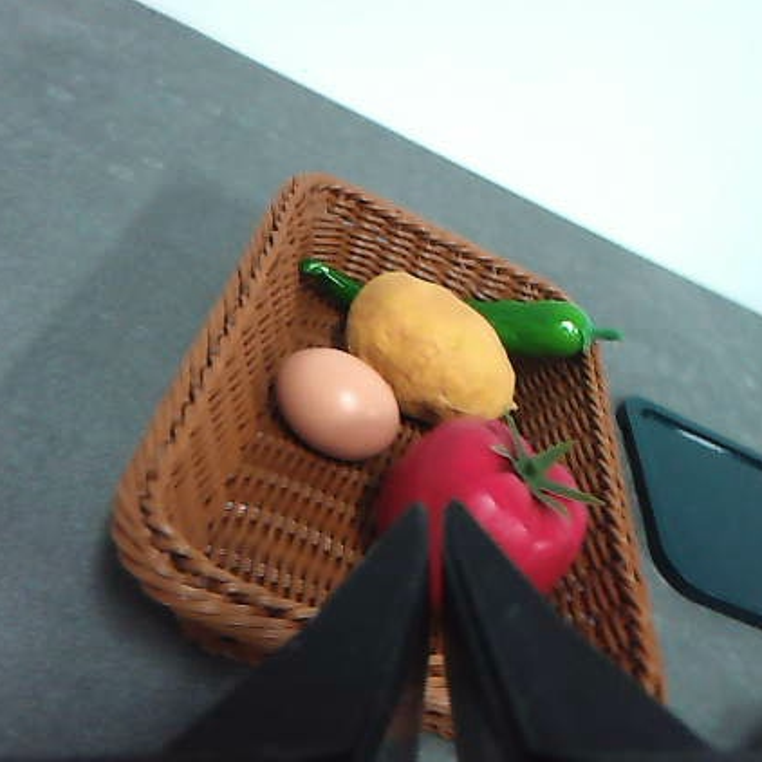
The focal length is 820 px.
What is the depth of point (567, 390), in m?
0.443
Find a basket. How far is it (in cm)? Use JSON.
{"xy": [239, 526], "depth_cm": 32.1}
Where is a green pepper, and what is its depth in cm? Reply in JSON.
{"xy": [533, 327], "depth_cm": 44.7}
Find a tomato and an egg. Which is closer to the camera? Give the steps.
Tomato: pixel (477, 463), depth ≈ 30.4 cm
Egg: pixel (336, 401), depth ≈ 34.8 cm
Comparison: 30.4 < 34.8
Closer: tomato
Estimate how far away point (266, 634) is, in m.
0.234
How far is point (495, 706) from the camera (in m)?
0.078
